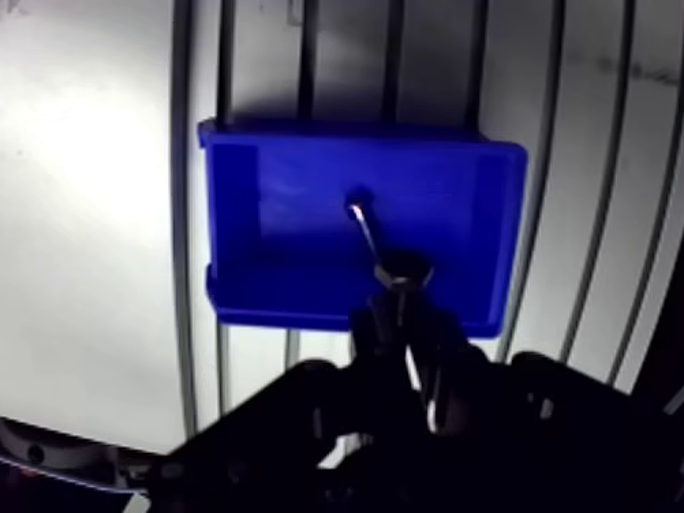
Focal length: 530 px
Relative to the camera, the blue bin at pixel 238,218 sits at a depth of 312 millimeters.
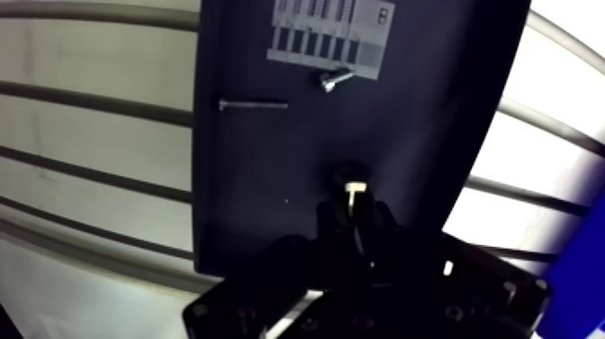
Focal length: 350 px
Relative to the camera, the white label at pixel 331,32 sits at a depth of 139 millimeters.
